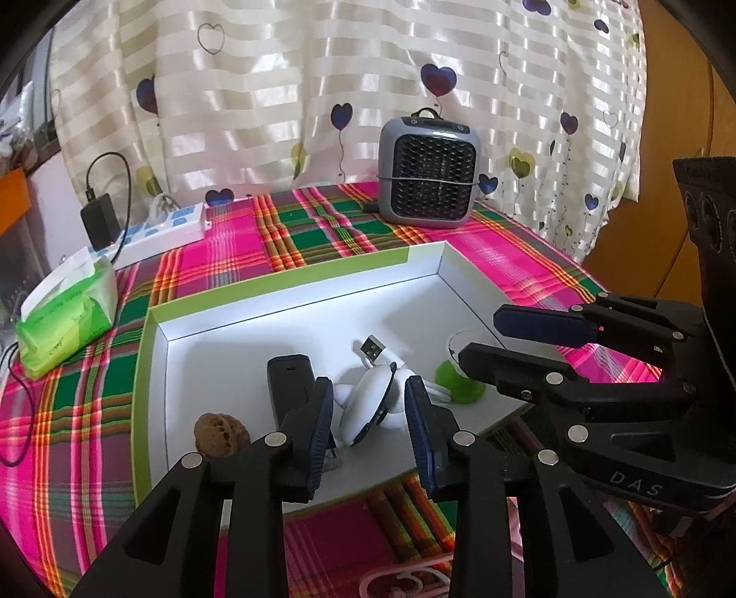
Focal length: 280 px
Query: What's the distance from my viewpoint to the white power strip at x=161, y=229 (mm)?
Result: 268
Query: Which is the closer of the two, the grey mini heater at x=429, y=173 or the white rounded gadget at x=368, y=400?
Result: white rounded gadget
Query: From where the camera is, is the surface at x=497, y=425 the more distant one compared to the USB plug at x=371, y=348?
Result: no
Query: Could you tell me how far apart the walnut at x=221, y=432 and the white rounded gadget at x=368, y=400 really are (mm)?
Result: 72
